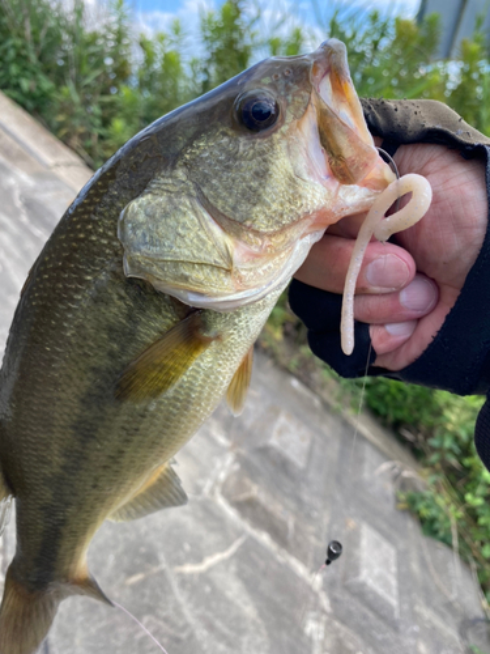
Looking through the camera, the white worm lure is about 213 millimetres away.
